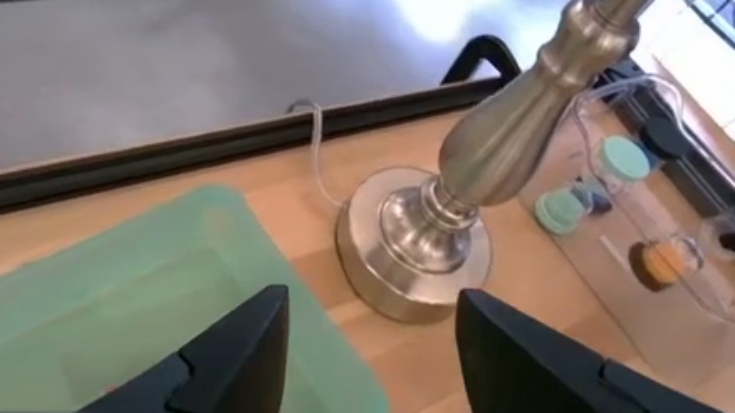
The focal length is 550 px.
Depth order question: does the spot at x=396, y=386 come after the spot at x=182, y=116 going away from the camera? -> No
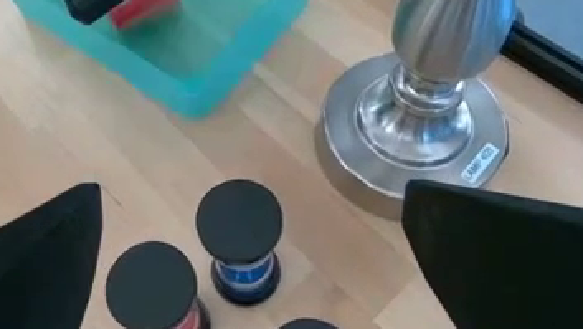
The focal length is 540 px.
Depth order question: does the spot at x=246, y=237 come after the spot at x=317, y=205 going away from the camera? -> No
